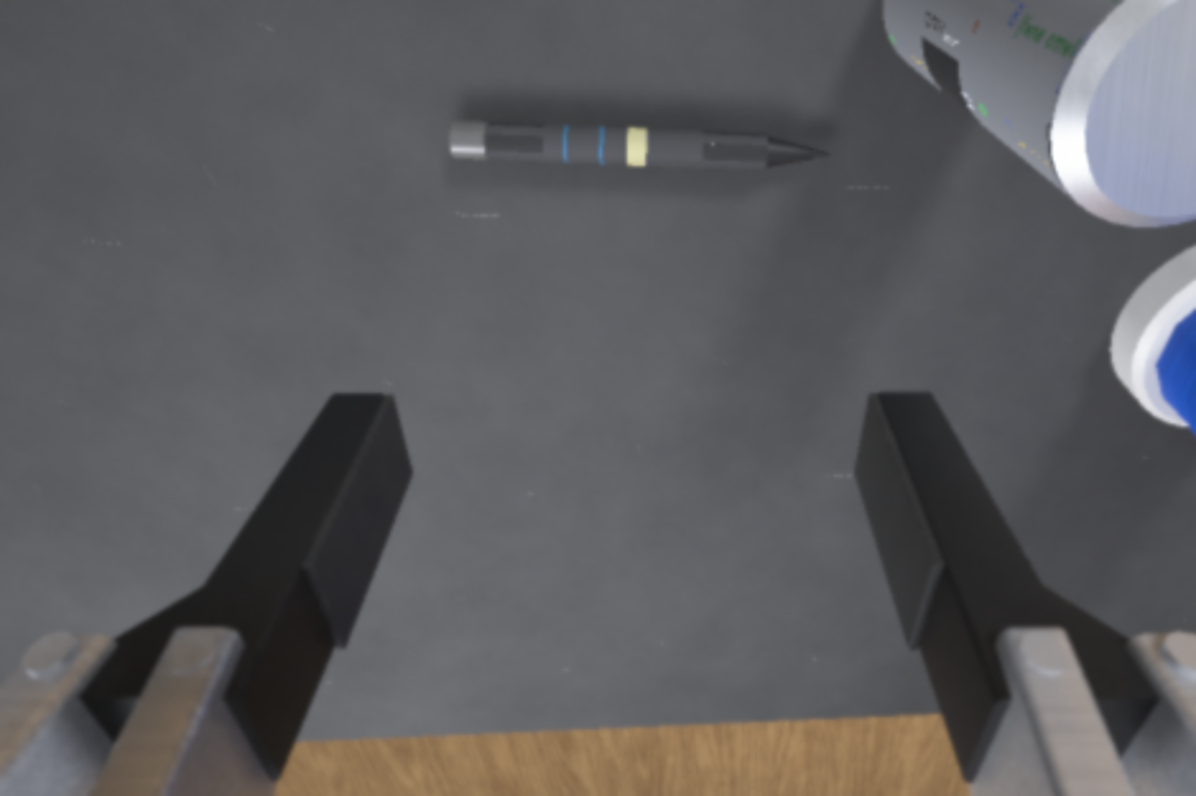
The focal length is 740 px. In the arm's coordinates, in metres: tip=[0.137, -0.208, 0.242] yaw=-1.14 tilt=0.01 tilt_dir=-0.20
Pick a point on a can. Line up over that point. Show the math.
Can: at (1110, 52)
Going straight down, the gripper lands at: (642, 114)
Offset right in the image ≈ 0.086 m
Offset up in the image ≈ 0.050 m
Image right, in the arm's axes = (cos(yaw), sin(yaw)) = (cos(-1.14), sin(-1.14)) = (0.418, -0.909)
Image up, in the arm's axes = (-sin(yaw), cos(yaw)) = (0.909, 0.418)
Move = offset right * image right + offset up * image up = 0.086 * (0.418, -0.909) + 0.050 * (0.909, 0.418) = (0.081, -0.057) m
Target = tip + move = (0.137, -0.208) + (0.081, -0.057) = (0.218, -0.265) m
Distance to move = sqrt(0.081^2 + (-0.057)^2) = 0.099 m
Lined up before the move (within 0.02 m)? 0.099 >= 0.02, so no
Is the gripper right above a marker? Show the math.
Marker: at (623, 146)
Going straight down, the gripper lands at: (642, 114)
Offset right in the image ≈ -0.007 m
Offset up in the image ≈ -0.008 m
Image right, in the arm's axes = (cos(yaw), sin(yaw)) = (cos(-1.14), sin(-1.14)) = (0.418, -0.909)
Image up, in the arm's axes = (-sin(yaw), cos(yaw)) = (0.909, 0.418)
Move = offset right * image right + offset up * image up = -0.007 * (0.418, -0.909) + (-0.008) * (0.909, 0.418) = (-0.010, 0.003) m
Target = tip + move = (0.137, -0.208) + (-0.010, 0.003) = (0.127, -0.205) m
Distance to move = sqrt((-0.010)^2 + 0.003^2) = 0.010 m
Lined up (within 0.02 m)? 0.010 < 0.02, so yes
